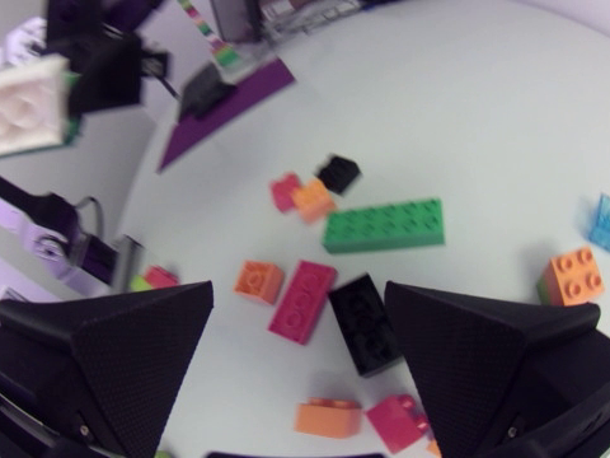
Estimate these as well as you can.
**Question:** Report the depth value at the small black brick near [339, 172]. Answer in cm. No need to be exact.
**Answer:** Approximately 27 centimeters.

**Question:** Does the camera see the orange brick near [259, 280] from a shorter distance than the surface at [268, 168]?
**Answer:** yes

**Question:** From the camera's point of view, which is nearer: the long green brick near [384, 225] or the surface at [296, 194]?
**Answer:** That's the long green brick near [384, 225].

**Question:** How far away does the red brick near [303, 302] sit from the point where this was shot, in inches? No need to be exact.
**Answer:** 8 inches, roughly.

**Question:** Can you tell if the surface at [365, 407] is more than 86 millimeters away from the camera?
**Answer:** yes

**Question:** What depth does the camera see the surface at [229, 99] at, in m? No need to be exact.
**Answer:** I'd estimate 0.61 meters.

